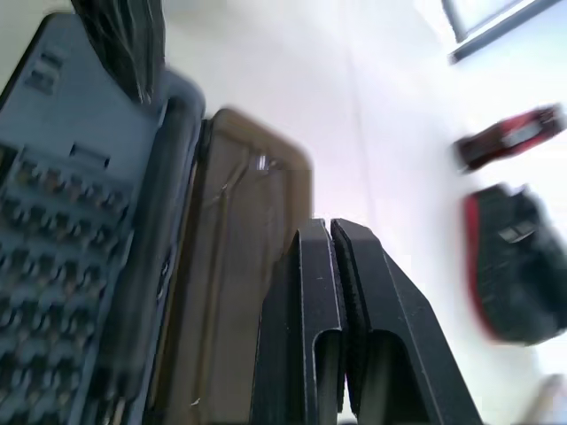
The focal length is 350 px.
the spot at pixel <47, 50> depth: 0.14 meters
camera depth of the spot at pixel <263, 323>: 0.06 meters
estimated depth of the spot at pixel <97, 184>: 0.14 meters
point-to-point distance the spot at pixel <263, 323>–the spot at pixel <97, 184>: 0.11 meters
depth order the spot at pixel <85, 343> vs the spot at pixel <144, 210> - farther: the spot at pixel <144, 210>
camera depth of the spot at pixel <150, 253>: 0.14 meters
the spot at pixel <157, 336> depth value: 0.13 meters
